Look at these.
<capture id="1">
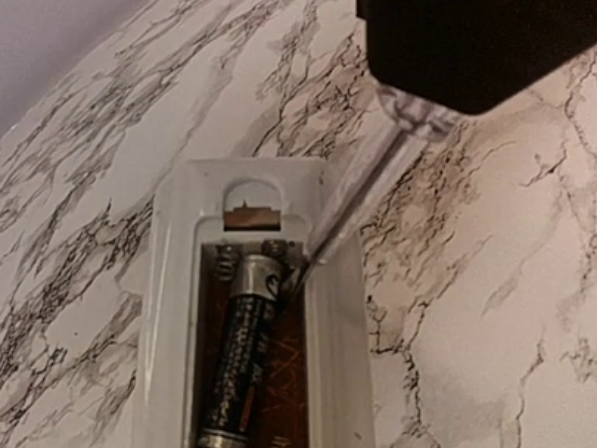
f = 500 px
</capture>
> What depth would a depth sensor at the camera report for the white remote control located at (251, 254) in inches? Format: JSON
{"answer_in": 4.1}
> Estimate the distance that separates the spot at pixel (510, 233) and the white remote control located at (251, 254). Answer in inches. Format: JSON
{"answer_in": 5.1}
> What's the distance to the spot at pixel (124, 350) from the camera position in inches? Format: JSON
{"answer_in": 9.0}
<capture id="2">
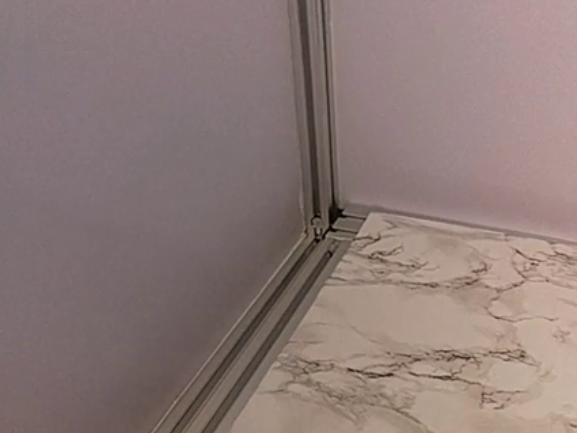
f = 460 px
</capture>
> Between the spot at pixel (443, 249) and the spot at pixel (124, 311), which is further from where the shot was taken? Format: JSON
{"answer": "spot at pixel (443, 249)"}
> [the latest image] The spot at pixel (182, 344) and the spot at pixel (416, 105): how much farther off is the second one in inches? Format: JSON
{"answer_in": 4.2}
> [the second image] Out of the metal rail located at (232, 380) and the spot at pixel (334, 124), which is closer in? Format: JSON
{"answer": "metal rail located at (232, 380)"}
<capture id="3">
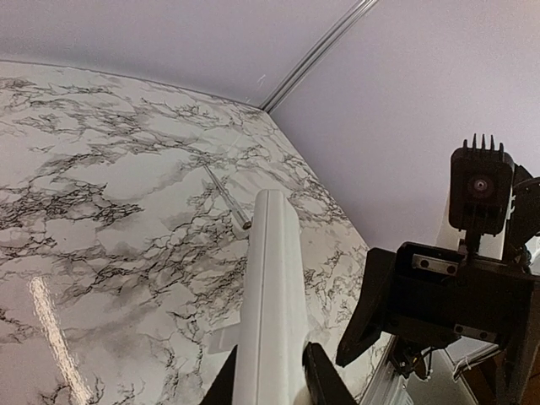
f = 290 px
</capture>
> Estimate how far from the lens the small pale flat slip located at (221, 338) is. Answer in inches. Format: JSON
{"answer_in": 11.2}
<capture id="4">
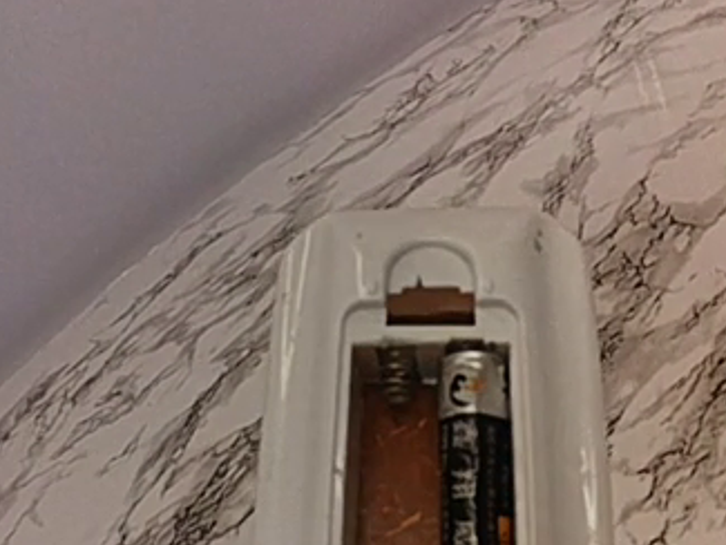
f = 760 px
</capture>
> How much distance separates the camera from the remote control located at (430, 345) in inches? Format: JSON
{"answer_in": 4.0}
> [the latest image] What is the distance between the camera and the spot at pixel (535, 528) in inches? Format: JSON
{"answer_in": 3.4}
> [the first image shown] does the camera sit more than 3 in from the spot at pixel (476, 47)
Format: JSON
{"answer": false}
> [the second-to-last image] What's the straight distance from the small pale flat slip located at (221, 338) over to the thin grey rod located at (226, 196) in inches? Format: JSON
{"answer_in": 9.3}
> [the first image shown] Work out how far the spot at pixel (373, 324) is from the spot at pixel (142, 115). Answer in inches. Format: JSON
{"answer_in": 10.3}
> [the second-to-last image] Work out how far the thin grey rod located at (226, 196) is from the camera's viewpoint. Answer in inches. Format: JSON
{"answer_in": 18.0}
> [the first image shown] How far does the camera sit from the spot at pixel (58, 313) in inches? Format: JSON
{"answer_in": 10.5}
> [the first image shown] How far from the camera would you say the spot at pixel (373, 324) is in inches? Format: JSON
{"answer_in": 7.5}
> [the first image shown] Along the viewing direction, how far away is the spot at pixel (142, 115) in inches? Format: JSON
{"answer_in": 14.4}
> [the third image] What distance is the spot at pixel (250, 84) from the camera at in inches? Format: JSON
{"answer_in": 30.6}
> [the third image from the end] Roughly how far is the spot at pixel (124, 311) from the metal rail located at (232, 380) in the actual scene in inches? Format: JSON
{"answer_in": 3.4}
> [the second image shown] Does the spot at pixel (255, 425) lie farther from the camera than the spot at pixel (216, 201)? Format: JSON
{"answer": false}
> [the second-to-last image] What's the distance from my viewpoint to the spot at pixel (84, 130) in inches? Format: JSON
{"answer_in": 13.0}
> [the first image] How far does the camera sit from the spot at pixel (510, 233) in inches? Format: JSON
{"answer_in": 7.6}
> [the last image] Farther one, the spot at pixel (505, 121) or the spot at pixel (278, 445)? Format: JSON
{"answer": "spot at pixel (505, 121)"}
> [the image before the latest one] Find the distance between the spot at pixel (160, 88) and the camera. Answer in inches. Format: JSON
{"answer_in": 21.1}
